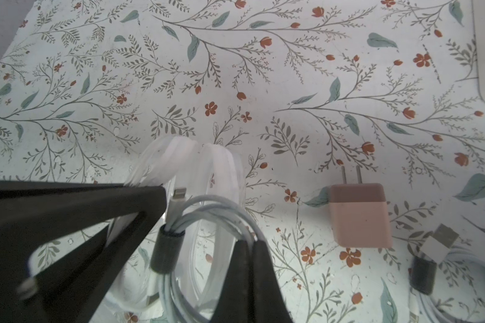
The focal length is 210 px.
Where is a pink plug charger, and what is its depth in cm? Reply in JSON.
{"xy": [358, 210], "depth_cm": 16.7}
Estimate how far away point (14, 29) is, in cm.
38.3
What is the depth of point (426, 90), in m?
0.211
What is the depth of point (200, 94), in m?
0.257
